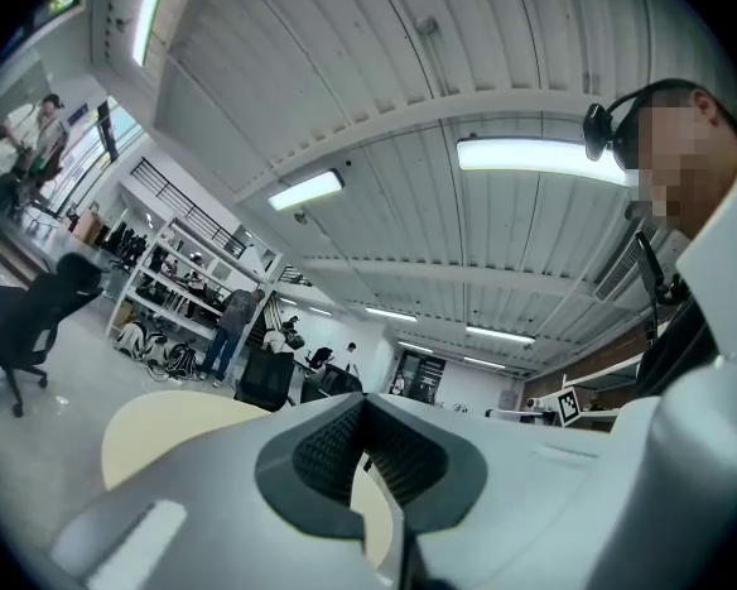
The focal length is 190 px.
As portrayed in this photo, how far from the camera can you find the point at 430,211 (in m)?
1.90

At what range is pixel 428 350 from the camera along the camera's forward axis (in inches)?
201.76

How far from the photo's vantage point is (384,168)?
163.9 centimetres

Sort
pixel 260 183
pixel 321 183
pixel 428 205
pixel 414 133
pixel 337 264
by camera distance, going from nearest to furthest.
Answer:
pixel 414 133, pixel 321 183, pixel 428 205, pixel 260 183, pixel 337 264

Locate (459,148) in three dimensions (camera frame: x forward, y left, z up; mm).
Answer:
(931, -561, 889)

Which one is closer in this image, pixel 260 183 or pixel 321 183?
pixel 321 183

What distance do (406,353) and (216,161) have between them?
611.5 cm

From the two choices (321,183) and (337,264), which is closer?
(321,183)

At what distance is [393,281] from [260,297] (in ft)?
7.85

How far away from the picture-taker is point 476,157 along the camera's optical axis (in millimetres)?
933

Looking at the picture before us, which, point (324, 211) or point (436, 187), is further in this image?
point (324, 211)

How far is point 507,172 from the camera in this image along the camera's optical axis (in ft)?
3.88

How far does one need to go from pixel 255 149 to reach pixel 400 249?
234.8cm

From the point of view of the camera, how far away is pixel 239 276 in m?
6.87

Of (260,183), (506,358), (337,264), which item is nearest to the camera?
(260,183)

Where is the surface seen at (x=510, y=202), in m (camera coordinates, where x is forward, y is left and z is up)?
(1.395, -1.277, 0.828)

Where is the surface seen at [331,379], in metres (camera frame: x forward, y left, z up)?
(1.030, 0.213, -0.490)

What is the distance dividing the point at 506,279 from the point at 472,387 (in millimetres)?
4054

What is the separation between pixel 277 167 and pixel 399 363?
5.30 metres

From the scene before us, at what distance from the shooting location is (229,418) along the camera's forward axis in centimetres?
64.8

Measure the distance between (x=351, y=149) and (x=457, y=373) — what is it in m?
5.70

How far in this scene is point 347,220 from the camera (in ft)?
8.40

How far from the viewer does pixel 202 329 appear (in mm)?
2448
